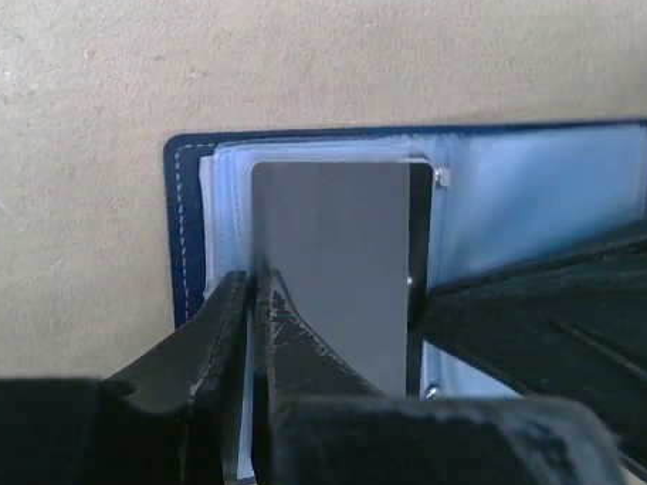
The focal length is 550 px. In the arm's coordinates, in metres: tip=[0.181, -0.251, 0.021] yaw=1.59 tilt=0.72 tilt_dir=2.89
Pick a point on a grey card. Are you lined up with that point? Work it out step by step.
Grey card: at (341, 257)
Spot straight below the gripper: (244, 269)
Offset right in the picture ≈ 0.028 m
Offset up in the picture ≈ 0.003 m
Picture right, in the arm's axes = (cos(yaw), sin(yaw)) = (cos(1.59), sin(1.59)) = (-0.019, 1.000)
Picture up, in the arm's axes = (-sin(yaw), cos(yaw)) = (-1.000, -0.019)
Move = offset right × picture right + offset up × picture up = 0.028 × (-0.019, 1.000) + 0.003 × (-1.000, -0.019) = (-0.004, 0.028) m
Goal = tip + move = (0.181, -0.251) + (-0.004, 0.028) = (0.177, -0.223) m
Distance to move = √((-0.004)² + 0.028²) = 0.028 m
Lined up (within 0.02 m)? 0.028 ≥ 0.02, so no
